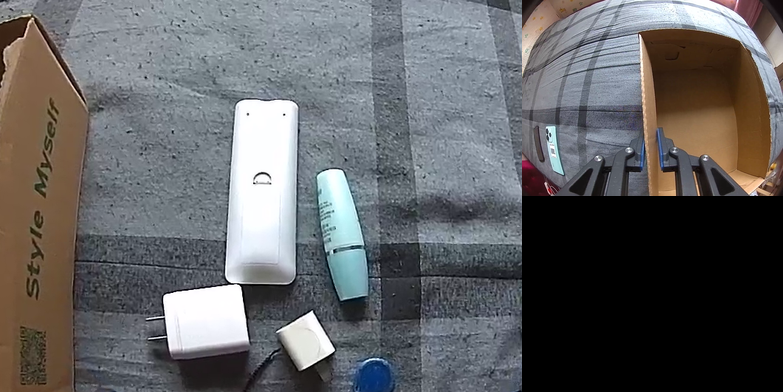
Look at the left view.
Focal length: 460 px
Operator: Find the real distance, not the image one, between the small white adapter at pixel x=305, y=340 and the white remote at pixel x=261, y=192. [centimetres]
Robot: 10.0 cm
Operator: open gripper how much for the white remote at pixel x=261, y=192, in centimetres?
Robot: 4.5 cm
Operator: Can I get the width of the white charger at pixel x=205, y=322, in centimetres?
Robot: 5.1 cm
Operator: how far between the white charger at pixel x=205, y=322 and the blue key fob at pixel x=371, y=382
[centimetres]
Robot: 11.2 cm
